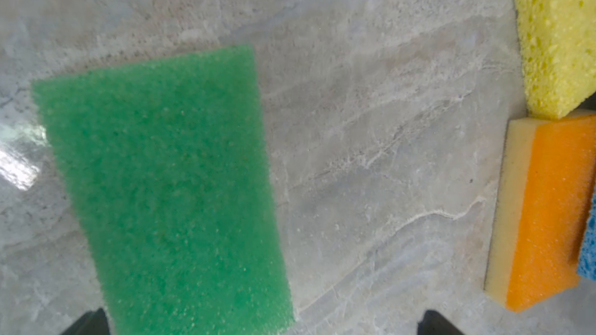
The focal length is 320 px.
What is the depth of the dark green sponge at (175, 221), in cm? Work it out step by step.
Actual size: about 6.8 cm
Edges: (87, 238), (273, 203)
Size in the image = sqrt((273 - 87)^2 + (238 - 203)^2) = 189 px
Distance = focal length * actual size / size in the image = 320 * 6.8 / 189 = 11.5 cm
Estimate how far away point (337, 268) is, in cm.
17.2
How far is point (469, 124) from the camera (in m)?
0.185
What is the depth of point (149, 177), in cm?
10.7
